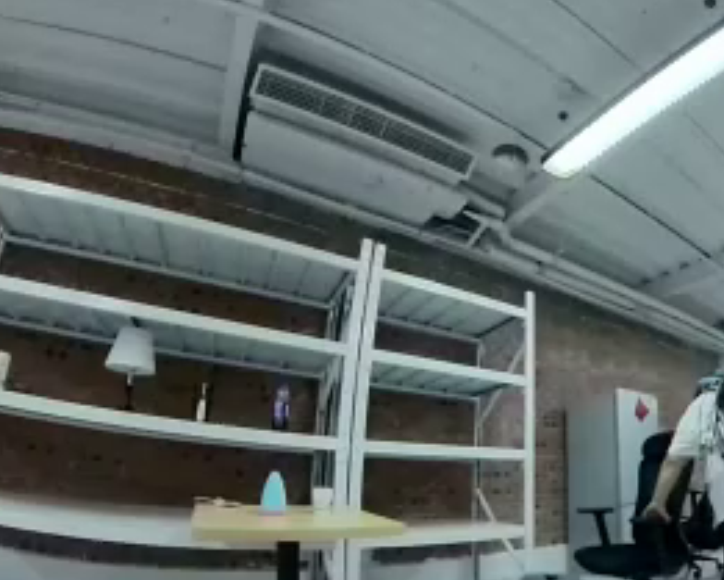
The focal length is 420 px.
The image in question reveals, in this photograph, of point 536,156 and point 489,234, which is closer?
point 536,156

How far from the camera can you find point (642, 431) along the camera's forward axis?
91.90 inches

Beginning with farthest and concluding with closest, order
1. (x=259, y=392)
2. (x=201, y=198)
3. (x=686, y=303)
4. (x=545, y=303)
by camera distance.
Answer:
(x=686, y=303) > (x=545, y=303) > (x=201, y=198) > (x=259, y=392)

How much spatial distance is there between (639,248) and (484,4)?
7.939 feet

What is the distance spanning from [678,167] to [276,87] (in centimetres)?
239.6

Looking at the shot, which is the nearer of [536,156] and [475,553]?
[475,553]

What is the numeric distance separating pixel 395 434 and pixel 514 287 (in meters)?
1.52

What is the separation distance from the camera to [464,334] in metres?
2.85

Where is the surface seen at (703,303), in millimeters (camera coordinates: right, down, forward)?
(3648, 12, 3575)

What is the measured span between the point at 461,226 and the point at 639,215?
4.491 ft

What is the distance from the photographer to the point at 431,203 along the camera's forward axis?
2.69m

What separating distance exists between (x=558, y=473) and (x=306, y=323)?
6.827 ft

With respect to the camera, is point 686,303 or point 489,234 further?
point 686,303

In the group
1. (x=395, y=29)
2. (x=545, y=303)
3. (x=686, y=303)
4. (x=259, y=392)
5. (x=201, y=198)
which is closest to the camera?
(x=395, y=29)

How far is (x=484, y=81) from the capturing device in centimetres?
215.5

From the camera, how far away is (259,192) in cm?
284.3

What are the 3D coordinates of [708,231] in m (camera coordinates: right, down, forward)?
(2.645, -0.605, 2.582)

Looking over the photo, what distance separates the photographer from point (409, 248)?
119.39 inches

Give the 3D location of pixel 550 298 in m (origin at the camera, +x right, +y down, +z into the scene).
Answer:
(1.525, 0.035, 3.266)

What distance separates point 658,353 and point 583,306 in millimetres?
1151

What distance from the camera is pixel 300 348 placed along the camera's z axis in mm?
1908

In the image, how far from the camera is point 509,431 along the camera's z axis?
2.72 metres

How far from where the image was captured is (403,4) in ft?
6.21
